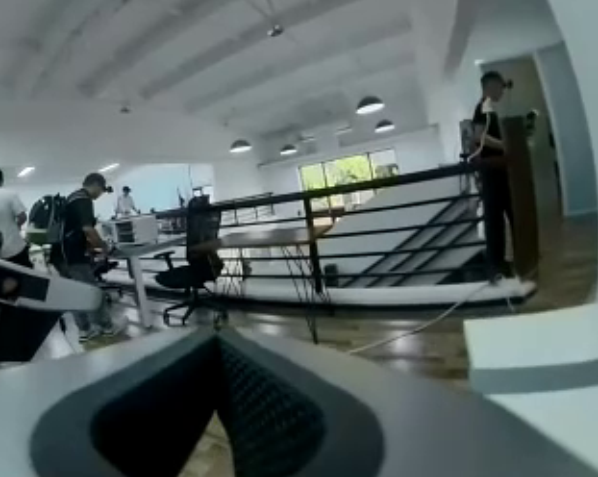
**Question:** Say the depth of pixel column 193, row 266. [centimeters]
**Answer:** 244 centimeters

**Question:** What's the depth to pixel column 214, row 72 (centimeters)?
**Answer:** 407 centimeters

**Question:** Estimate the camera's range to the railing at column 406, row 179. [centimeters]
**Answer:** 242 centimeters

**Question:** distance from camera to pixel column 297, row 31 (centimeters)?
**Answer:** 365 centimeters

